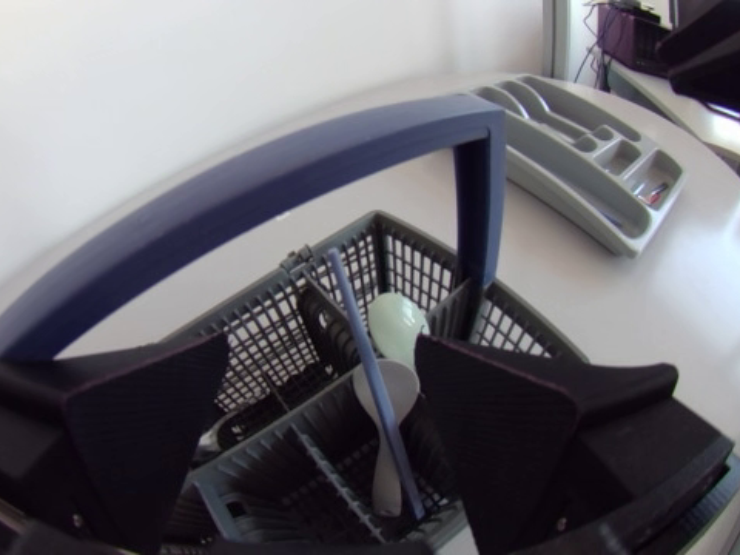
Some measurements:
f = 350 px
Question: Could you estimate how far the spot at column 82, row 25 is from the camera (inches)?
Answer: Estimated at 11.2 in.

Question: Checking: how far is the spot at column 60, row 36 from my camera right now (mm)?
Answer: It's about 269 mm away.

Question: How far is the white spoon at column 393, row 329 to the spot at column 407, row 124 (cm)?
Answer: My estimate is 8.5 cm.

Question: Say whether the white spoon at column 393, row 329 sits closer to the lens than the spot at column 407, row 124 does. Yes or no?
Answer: No

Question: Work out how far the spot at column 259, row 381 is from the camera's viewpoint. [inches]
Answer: Estimated at 8.2 in.

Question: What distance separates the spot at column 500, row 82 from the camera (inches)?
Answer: It's roughly 20.0 in from the lens.

